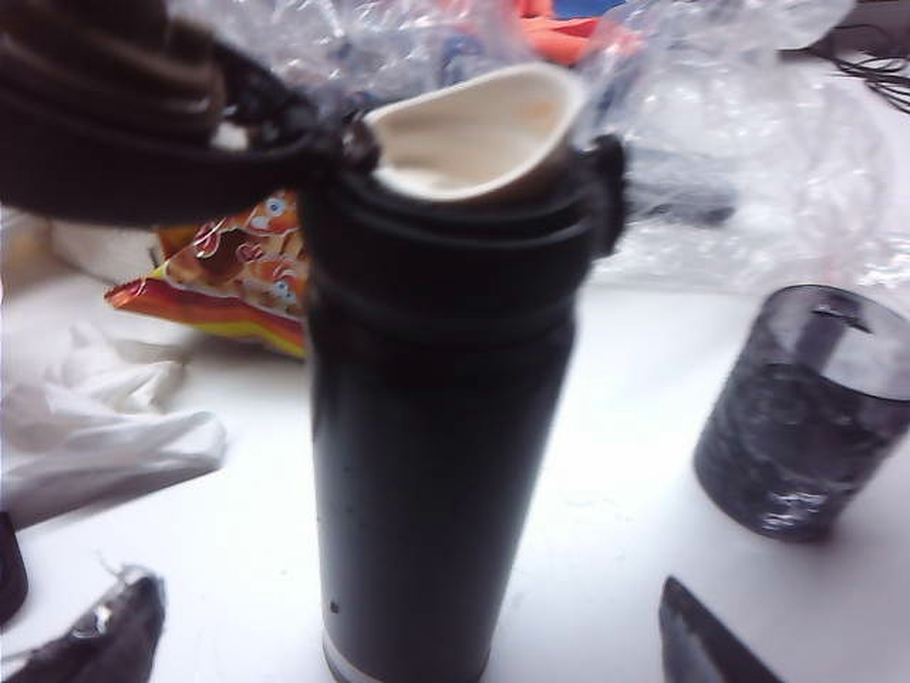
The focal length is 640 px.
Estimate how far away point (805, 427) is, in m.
0.27
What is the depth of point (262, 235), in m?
0.33
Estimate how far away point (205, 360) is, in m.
0.35
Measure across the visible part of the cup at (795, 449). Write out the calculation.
Real size ≈ 12.0 cm
Edge pixels: (756, 531), (867, 299)
Size in the image = √((867 - 756)² + (531 - 299)²) = 257 px
